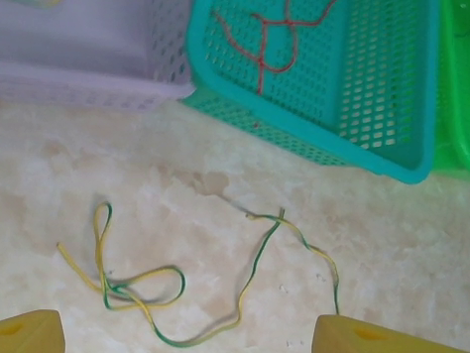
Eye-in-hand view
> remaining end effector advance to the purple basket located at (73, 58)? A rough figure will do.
28 centimeters in the pointing direction.
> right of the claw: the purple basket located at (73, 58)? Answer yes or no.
no
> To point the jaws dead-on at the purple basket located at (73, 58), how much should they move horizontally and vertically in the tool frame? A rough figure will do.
Go 10 centimeters left and 3 centimeters up.
